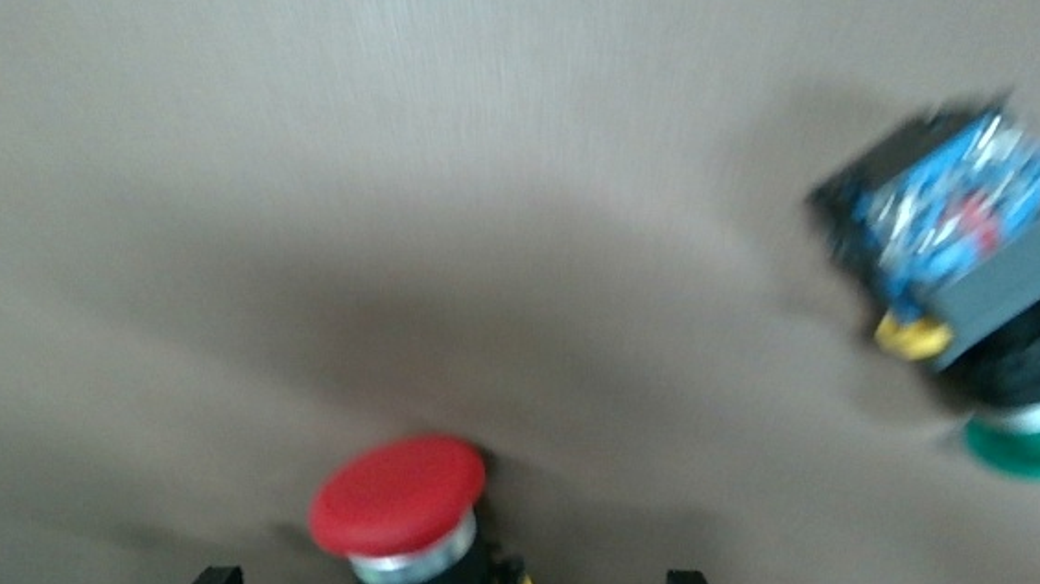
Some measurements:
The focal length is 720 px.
How long is the red-capped button at (399,496) in actual size in inches? Digits only.
Answer: 1.6
How far does the camera sit from the red-capped button at (399,496) in inches? Digits only.
Answer: 6.1
